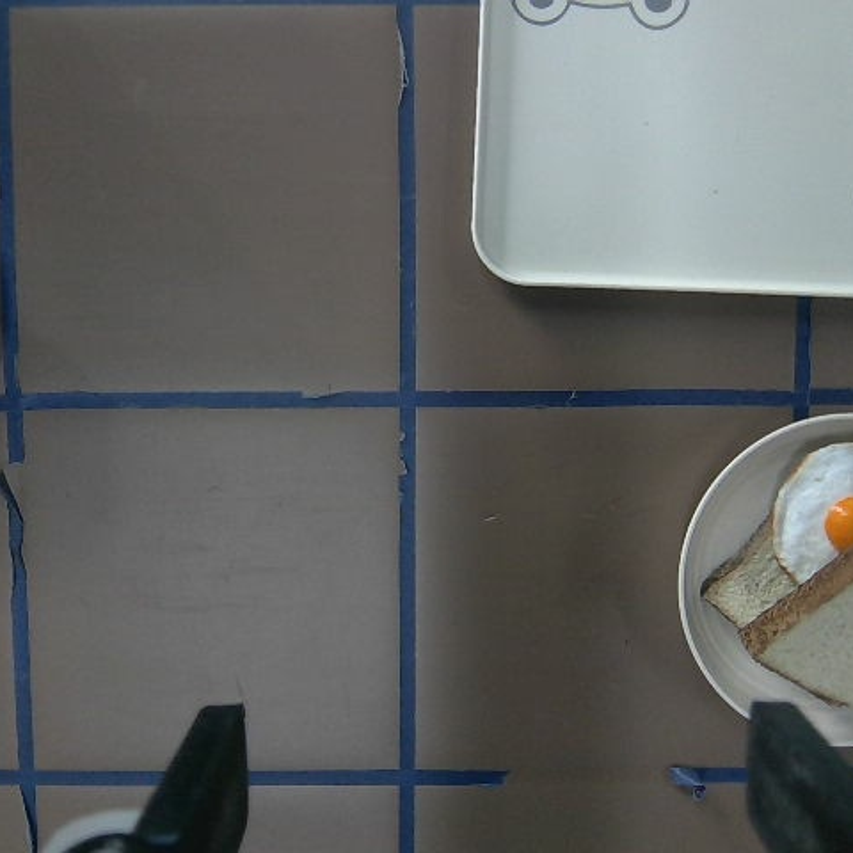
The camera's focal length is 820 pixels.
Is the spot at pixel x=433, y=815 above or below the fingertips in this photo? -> below
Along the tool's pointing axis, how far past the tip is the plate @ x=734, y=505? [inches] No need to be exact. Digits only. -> 13
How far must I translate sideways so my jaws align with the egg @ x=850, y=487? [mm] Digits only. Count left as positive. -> -234
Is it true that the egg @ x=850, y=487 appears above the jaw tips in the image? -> yes
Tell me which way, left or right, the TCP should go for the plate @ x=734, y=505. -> right
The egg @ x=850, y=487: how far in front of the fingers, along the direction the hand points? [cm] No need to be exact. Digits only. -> 32
